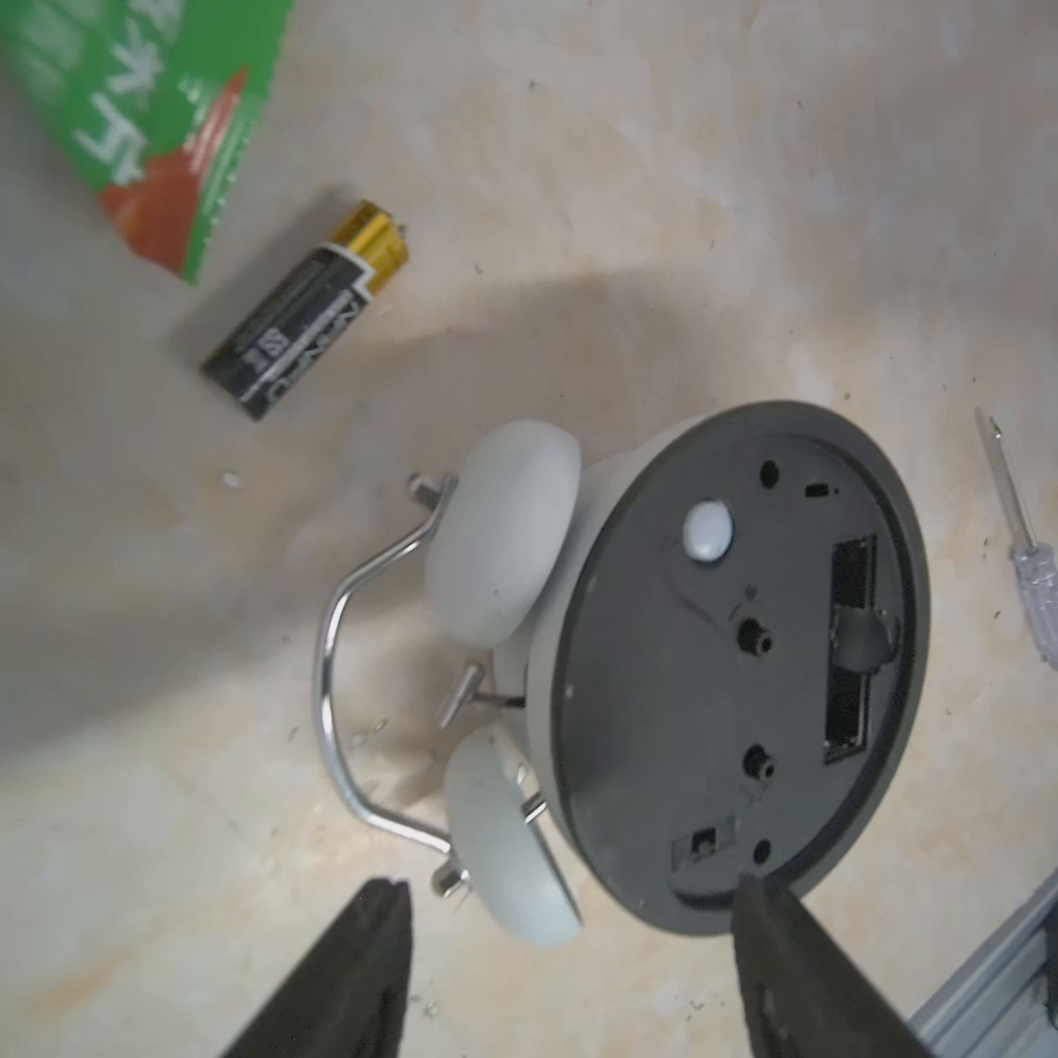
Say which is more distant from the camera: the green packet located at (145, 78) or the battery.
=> The battery
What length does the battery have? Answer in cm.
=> 5 centimeters
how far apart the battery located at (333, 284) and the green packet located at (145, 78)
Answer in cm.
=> 4 centimeters
